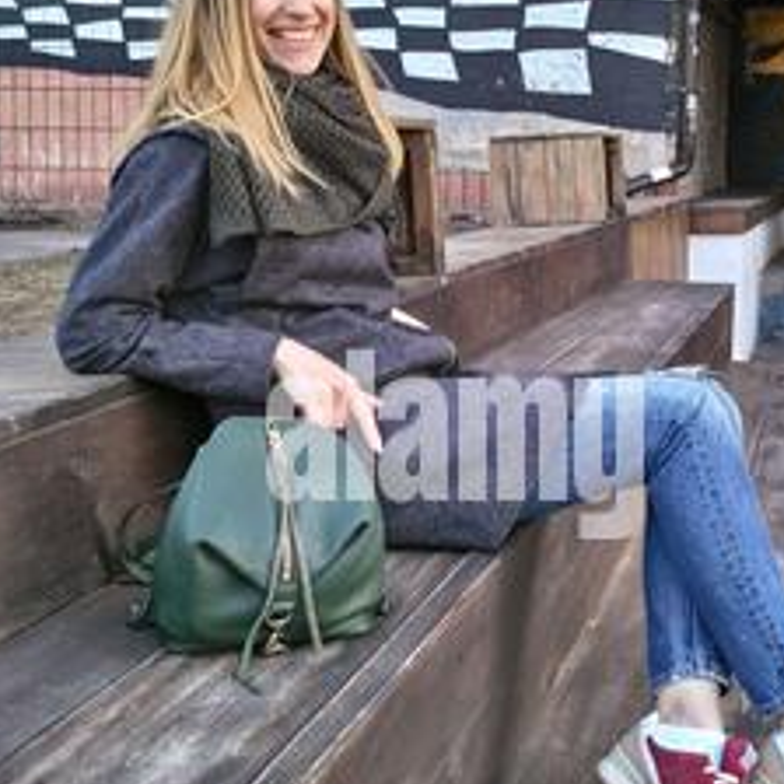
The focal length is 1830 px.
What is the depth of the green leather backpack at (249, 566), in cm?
199.0
